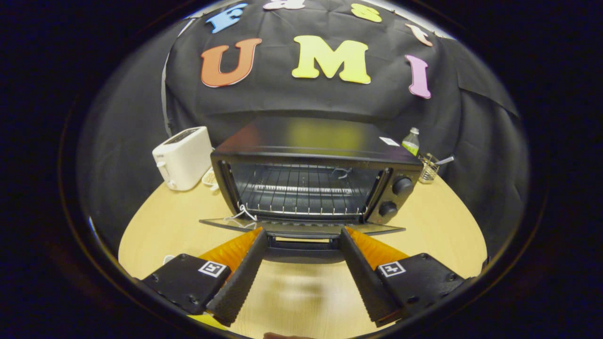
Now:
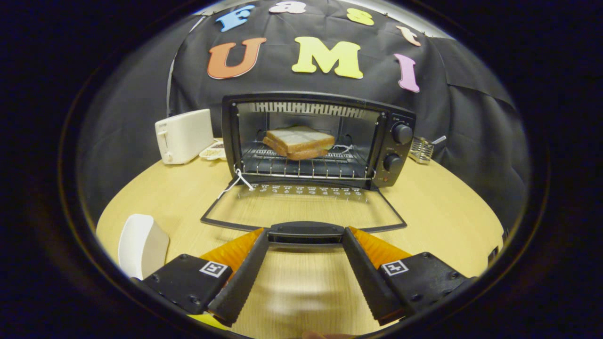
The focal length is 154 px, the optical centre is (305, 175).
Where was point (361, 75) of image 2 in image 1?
[368, 80]
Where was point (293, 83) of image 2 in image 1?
[294, 90]
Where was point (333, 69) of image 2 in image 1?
[338, 74]
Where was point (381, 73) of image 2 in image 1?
[390, 77]
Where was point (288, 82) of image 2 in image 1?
[289, 89]
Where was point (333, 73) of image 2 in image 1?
[338, 78]
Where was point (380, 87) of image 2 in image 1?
[390, 93]
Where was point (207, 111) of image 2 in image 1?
[204, 130]
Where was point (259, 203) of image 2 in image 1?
hidden
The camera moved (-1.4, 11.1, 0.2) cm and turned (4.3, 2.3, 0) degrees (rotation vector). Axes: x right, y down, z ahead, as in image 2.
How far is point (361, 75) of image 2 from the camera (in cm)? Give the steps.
Match in image 1: (368, 80)
Lens distortion: too large to triangulate
Depth ≈ 55.3 cm
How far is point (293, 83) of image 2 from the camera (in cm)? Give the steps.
Match in image 1: (294, 90)
Lens distortion: too large to triangulate
Depth ≈ 56.2 cm
